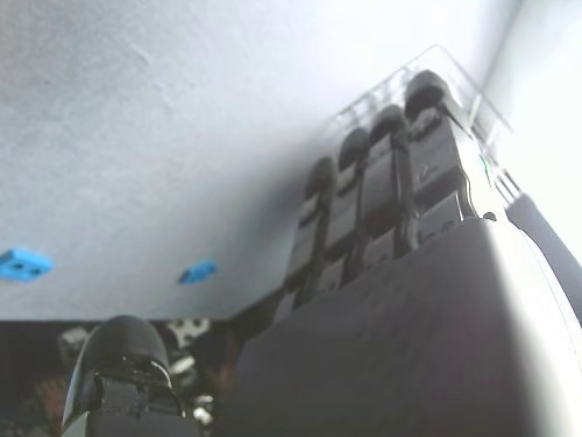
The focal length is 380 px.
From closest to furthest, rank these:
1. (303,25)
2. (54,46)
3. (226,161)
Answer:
(54,46)
(303,25)
(226,161)

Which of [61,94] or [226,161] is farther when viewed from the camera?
[226,161]

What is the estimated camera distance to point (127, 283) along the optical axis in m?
0.464

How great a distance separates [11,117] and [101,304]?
1.034 ft

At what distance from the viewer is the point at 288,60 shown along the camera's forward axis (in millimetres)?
282

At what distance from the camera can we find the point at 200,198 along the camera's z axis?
1.262ft

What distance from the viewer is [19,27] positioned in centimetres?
17.8

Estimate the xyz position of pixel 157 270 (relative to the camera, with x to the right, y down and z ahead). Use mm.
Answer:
(-160, 64, 477)

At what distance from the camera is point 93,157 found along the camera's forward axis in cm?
26.8

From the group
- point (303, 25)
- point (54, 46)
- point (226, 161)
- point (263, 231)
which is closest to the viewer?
point (54, 46)

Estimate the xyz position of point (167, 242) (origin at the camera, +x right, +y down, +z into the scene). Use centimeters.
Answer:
(-13.3, 2.7, 42.7)

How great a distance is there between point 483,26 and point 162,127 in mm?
329

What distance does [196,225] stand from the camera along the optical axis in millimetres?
427

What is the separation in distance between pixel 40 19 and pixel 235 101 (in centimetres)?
13.1

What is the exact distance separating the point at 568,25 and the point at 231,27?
33.2 centimetres

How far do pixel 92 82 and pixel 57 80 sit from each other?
1.7 centimetres

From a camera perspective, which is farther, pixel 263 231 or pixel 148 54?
pixel 263 231

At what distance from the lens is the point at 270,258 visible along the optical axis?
67.0 cm

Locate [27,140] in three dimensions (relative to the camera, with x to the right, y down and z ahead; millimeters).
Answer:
(-148, -44, 229)

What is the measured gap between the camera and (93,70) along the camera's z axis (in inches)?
8.38

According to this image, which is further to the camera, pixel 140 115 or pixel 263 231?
pixel 263 231

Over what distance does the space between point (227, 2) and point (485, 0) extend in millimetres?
262

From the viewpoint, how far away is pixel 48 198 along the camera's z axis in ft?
0.915
